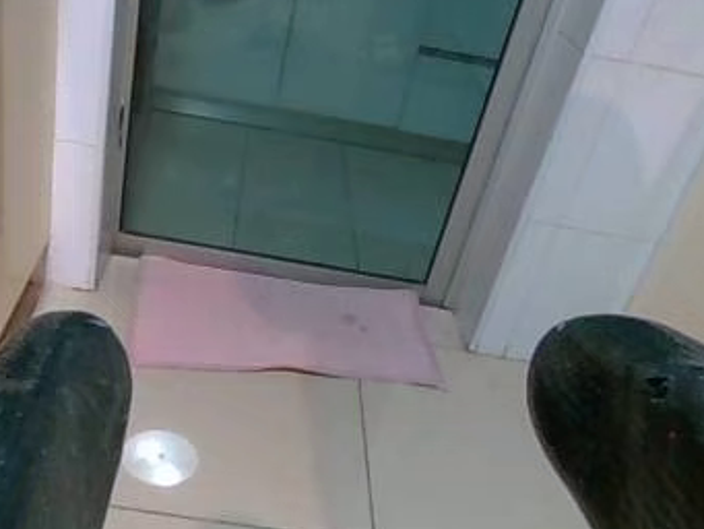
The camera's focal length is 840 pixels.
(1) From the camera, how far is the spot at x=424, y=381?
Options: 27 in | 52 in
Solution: 52 in
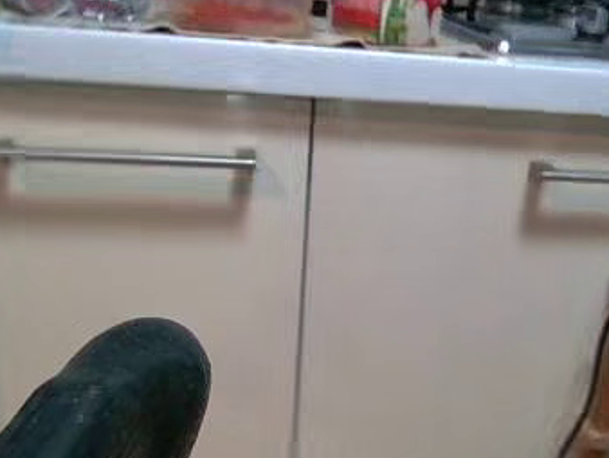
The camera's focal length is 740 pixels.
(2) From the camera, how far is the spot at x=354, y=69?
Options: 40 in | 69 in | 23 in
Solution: 23 in
